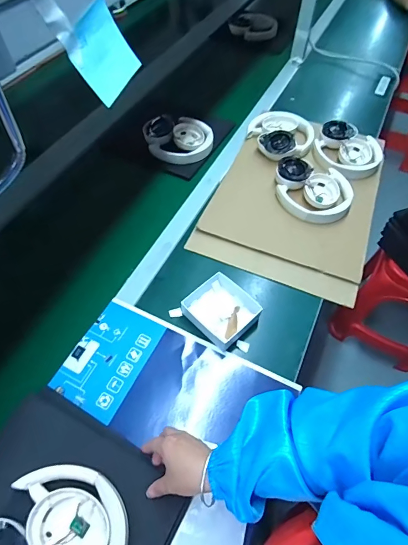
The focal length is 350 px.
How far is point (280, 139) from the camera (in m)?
0.859
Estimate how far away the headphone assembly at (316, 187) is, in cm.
77.3
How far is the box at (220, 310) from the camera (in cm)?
61.4
